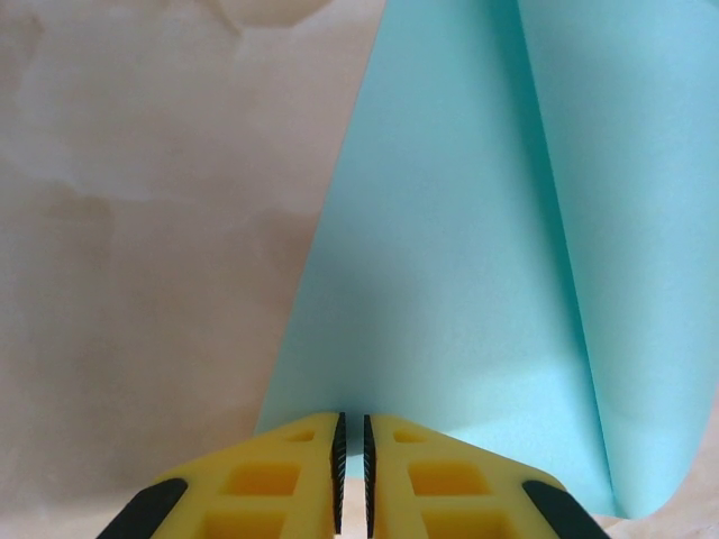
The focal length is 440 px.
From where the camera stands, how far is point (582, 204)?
0.249ft

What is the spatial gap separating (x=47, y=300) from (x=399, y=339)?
0.06 meters

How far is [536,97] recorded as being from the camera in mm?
77

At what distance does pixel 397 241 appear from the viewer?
0.08m

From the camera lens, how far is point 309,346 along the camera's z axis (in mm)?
86

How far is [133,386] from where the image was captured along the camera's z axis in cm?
8.2

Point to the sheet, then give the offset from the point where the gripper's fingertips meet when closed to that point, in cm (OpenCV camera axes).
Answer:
[449,282], offset (1.8, -3.2, -0.7)

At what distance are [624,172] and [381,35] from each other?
0.147 ft

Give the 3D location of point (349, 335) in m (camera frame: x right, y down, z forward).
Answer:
(0.000, 0.012, 0.087)

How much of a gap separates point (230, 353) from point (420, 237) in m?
0.04

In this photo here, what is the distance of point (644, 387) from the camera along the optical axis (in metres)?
0.09

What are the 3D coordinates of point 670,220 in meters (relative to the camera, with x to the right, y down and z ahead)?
(0.053, -0.009, 0.073)

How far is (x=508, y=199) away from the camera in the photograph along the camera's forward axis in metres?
0.08

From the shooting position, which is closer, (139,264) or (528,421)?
(139,264)

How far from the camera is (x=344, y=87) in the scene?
72mm

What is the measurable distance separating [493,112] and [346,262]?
0.04 meters
